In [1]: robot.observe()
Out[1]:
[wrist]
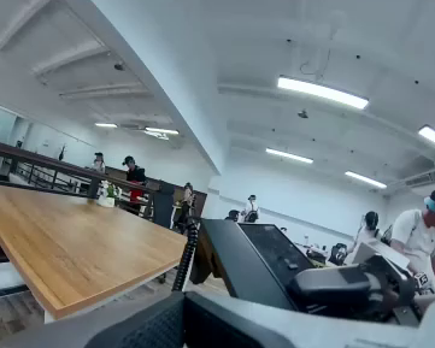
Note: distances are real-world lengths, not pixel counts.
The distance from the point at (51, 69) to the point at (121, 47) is 4.20 m.
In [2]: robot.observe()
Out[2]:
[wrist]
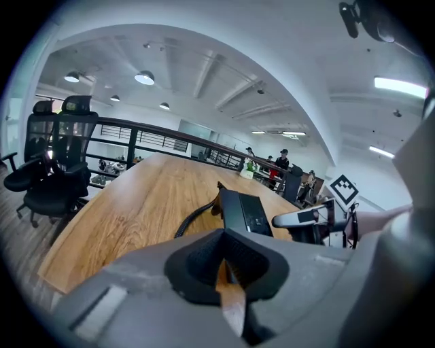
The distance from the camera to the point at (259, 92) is 2.08 m.
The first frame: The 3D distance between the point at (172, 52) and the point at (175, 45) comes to 0.11 m.
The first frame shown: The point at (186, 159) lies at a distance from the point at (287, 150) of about 2.97 m.
